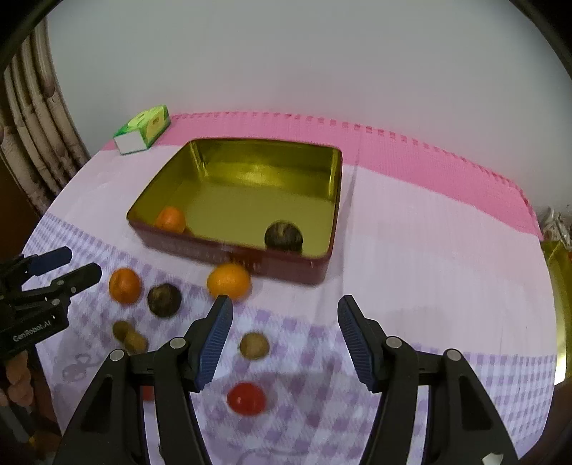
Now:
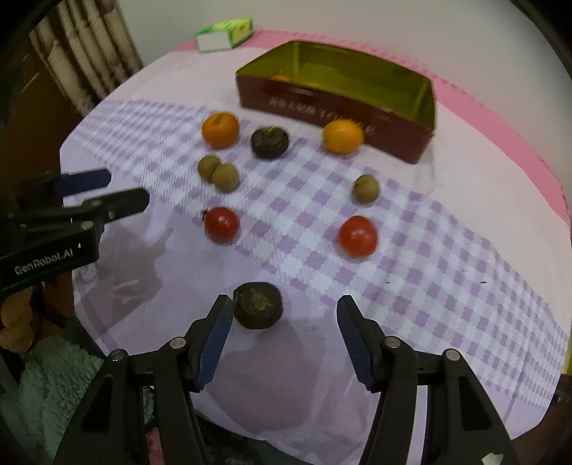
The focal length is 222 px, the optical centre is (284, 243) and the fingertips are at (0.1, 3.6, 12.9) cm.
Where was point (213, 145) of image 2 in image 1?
[122, 303]
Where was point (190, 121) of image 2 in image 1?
[105, 265]
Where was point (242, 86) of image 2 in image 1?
[136, 230]
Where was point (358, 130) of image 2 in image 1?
[243, 273]
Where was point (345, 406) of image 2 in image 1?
out of view
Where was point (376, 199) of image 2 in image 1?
[268, 351]
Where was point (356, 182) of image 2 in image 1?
[240, 345]
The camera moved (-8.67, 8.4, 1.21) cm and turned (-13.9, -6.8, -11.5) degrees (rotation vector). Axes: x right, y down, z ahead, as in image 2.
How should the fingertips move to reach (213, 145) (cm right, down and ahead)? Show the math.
Same point in image 1: (122, 303)
Lens distortion: too large to triangulate
Depth by eye ≈ 20.5 cm
Right of the camera ≈ -7.4 cm
Down from the camera ≈ -10.2 cm
Offset = (right, down, depth) − fingertips = (-7.4, -10.2, 20.5) − (0.1, 3.6, 12.9) = (-7.5, -13.8, 7.6) cm
Between the fingers? no
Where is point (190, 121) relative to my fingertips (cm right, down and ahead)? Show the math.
Same point in image 1: (105, 265)
Lens distortion: too large to triangulate
Depth by eye ≈ 23.4 cm
Right of the camera ≈ -12.2 cm
Down from the camera ≈ -15.7 cm
Offset = (right, down, depth) − fingertips = (-12.2, -15.7, 23.4) − (0.1, 3.6, 12.9) = (-12.3, -19.3, 10.5) cm
Between the fingers? no
